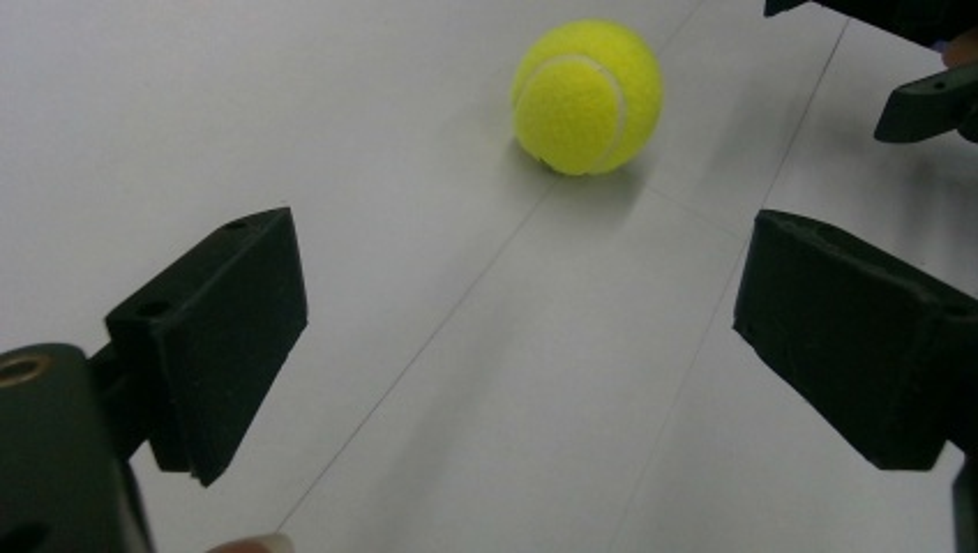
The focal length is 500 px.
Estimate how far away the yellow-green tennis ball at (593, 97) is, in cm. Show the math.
Physical size ≈ 6.3 cm
Edges: (510, 97), (660, 97)
Size in pixels = 660 - 510 = 150 px
Depth = focal length × physical size / size in pixels = 500 × 6.3 / 150 = 21.0 cm
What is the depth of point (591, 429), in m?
0.184
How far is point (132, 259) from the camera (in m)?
0.192
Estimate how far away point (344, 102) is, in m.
0.252
